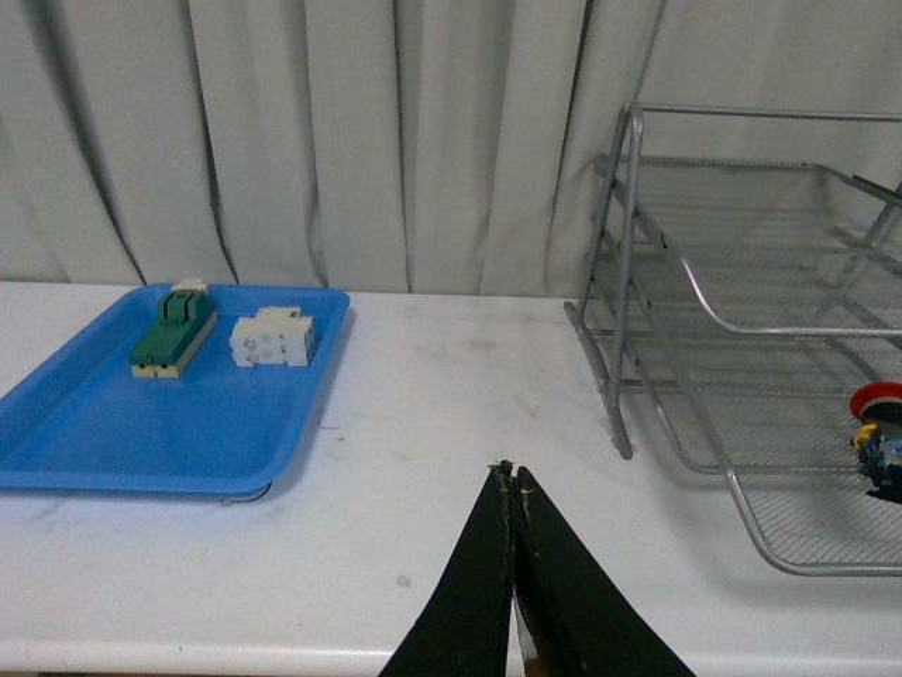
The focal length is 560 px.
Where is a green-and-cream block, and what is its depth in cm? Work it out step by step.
Location: (172, 327)
Edges: (155, 320), (197, 348)
Span in the image = sqrt((197 - 155)**2 + (348 - 320)**2) = 50 px
Physical span ~ 5.5 cm
Depth = focal length * physical span / span in the image = 560 * 5.5 / 50 = 61.6 cm
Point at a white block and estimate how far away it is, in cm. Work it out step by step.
Location: (272, 336)
Edges: (231, 336), (313, 336)
Span in the image = 313 - 231 = 82 px
Physical span ~ 8.3 cm
Depth = focal length * physical span / span in the image = 560 * 8.3 / 82 = 56.7 cm
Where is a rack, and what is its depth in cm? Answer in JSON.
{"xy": [663, 253], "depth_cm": 42.9}
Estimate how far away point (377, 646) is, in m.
0.342
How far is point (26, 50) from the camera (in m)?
0.572
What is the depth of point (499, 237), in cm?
69.3
